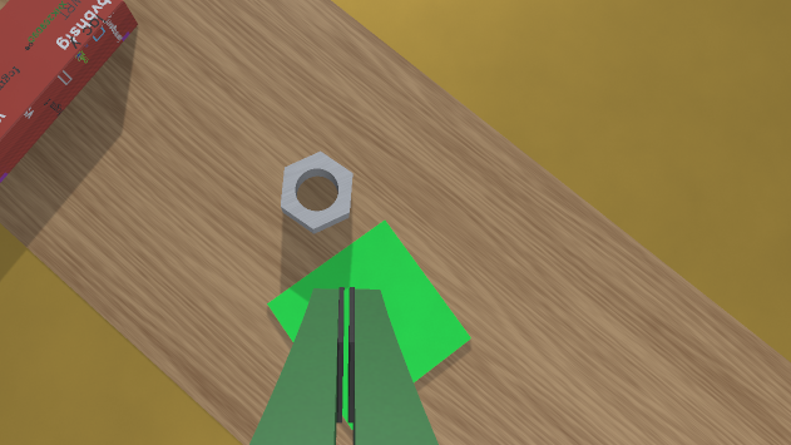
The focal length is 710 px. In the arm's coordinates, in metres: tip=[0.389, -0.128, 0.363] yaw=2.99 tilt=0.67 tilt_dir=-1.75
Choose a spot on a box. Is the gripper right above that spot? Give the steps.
Box: at (19, 74)
Where the gripper would land, going straight down: (334, 331)
Offset right in the picture ≈ -0.177 m
Offset up in the picture ≈ 0.136 m
Picture right, in the arm's axes = (cos(yaw), sin(yaw)) = (cos(2.99), sin(2.99)) = (-0.989, 0.151)
Picture up, in the arm's axes = (-sin(yaw), cos(yaw)) = (-0.151, -0.989)
Move = offset right × picture right + offset up × picture up = -0.177 × (-0.989, 0.151) + 0.136 × (-0.151, -0.989) = (0.155, -0.161) m
New position = tip + move = (0.389, -0.128) + (0.155, -0.161) = (0.544, -0.289) m
Length of the move = √(0.155² + (-0.161)²) = 0.223 m
Lined up (within 0.02 m)? 0.223 ≥ 0.02, so no
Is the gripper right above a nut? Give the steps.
Nut: at (310, 171)
Where the gripper would land, going straight down: (334, 331)
Offset right in the picture ≈ -0.015 m
Offset up in the picture ≈ 0.088 m
Picture right, in the arm's axes = (cos(yaw), sin(yaw)) = (cos(2.99), sin(2.99)) = (-0.989, 0.151)
Picture up, in the arm's axes = (-sin(yaw), cos(yaw)) = (-0.151, -0.989)
Move = offset right × picture right + offset up × picture up = -0.015 × (-0.989, 0.151) + 0.088 × (-0.151, -0.989) = (0.002, -0.089) m
New position = tip + move = (0.389, -0.128) + (0.002, -0.089) = (0.391, -0.217) m
Length of the move = √(0.002² + (-0.089)²) = 0.089 m
Lined up (within 0.02 m)? 0.089 ≥ 0.02, so no
